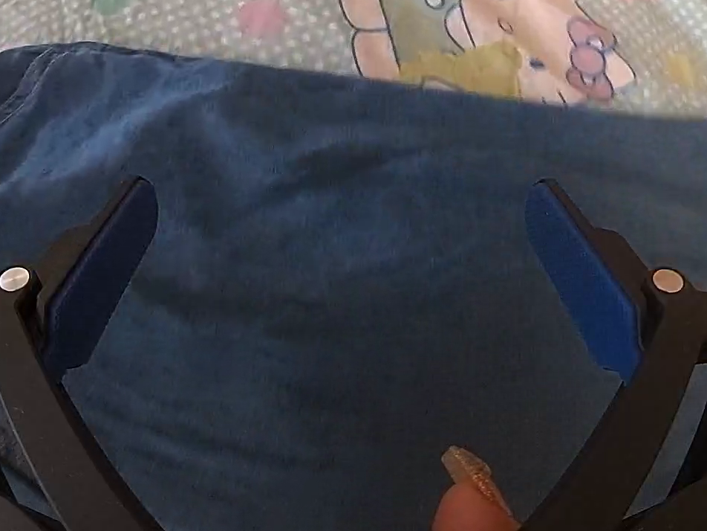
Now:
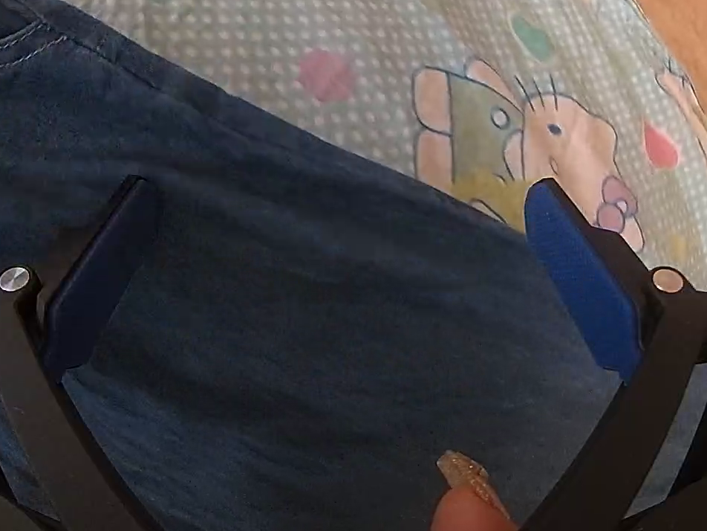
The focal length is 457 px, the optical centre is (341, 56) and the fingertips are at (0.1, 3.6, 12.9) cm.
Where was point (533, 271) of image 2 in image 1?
[503, 126]
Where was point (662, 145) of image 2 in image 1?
out of view
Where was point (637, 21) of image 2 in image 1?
out of view
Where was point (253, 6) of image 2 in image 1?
out of view
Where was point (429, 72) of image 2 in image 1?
out of view
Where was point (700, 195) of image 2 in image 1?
[692, 12]
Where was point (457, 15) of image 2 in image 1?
out of view
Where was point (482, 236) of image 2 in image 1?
[445, 107]
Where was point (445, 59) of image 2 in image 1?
out of view
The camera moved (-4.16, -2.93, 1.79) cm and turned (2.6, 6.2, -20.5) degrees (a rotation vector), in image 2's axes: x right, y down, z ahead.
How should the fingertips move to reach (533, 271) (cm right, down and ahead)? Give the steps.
Same point in image 1: (503, 126)
Lens distortion: too large to triangulate
Estimated depth ≈ 14.1 cm
Right of the camera ≈ 6.9 cm
Down from the camera ≈ 7.7 cm
From the fingertips = (right, down, depth) − fingertips = (6.9, 7.7, 14.1) − (0.1, 3.6, 12.9) = (6.8, 4.1, 1.2) cm
Between the fingers? no
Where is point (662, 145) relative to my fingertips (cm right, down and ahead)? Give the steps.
Same point in image 1: out of view, so can't triangulate
Estimated depth ≈ 19.9 cm
Right of the camera ≈ 17.4 cm
Down from the camera ≈ 4.8 cm
From the fingertips = (right, down, depth) − fingertips = (17.4, 4.8, 19.9) − (0.1, 3.6, 12.9) = (17.3, 1.2, 7.0) cm
Between the fingers? no
